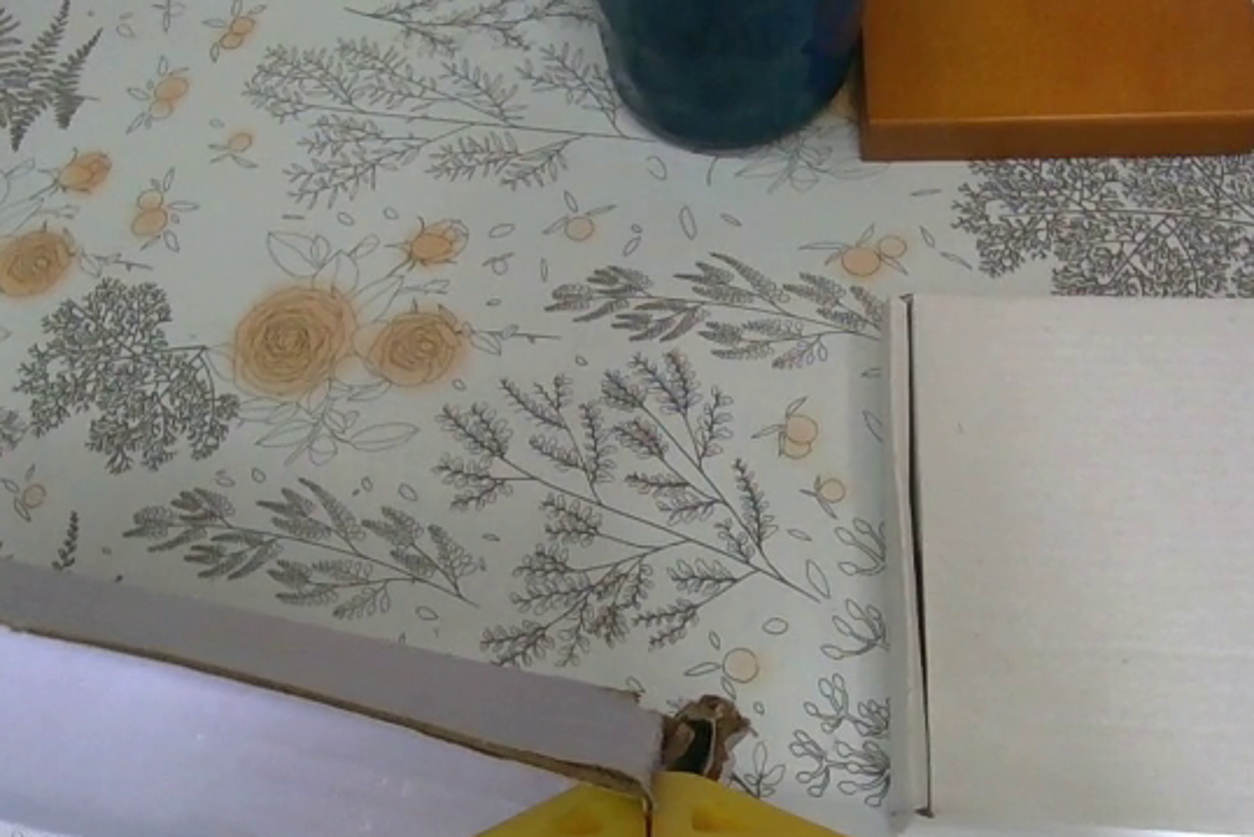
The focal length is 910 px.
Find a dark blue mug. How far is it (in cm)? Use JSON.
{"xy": [730, 24], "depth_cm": 24.7}
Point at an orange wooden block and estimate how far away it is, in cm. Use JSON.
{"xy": [1019, 38], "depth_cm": 28.4}
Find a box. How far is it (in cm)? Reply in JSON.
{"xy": [1133, 497], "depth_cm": 21.1}
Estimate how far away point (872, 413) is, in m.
0.261
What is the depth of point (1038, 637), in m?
0.202
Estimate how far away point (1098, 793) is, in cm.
19.0
